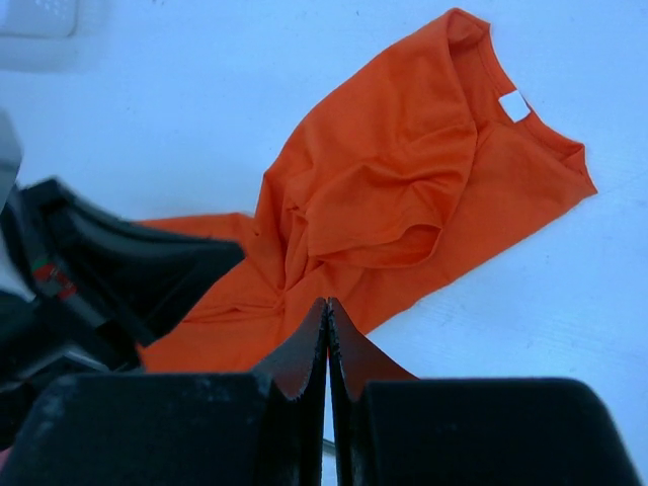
The white label at x=513, y=105 sits 0.342 m from the camera.
Ranking the spot at pixel x=600, y=277 and the spot at pixel x=344, y=47 by depth, the farther comes out as the spot at pixel x=344, y=47.
The actual distance between the shirt at x=396, y=192 and the white label at x=513, y=105 is close to 0.125 m.
Measured from the camera, the shirt at x=396, y=192 is 0.370 m away.
Between the spot at pixel x=453, y=29 and the spot at pixel x=340, y=45, the greater distance from the camera belongs to the spot at pixel x=340, y=45.
As the crow flies, the spot at pixel x=340, y=45 to the spot at pixel x=294, y=255 is 0.217 m.
The image puts the spot at pixel x=506, y=250 at a depth of 0.356 m.
In camera coordinates, the spot at pixel x=453, y=226 has a depth of 0.363 m.
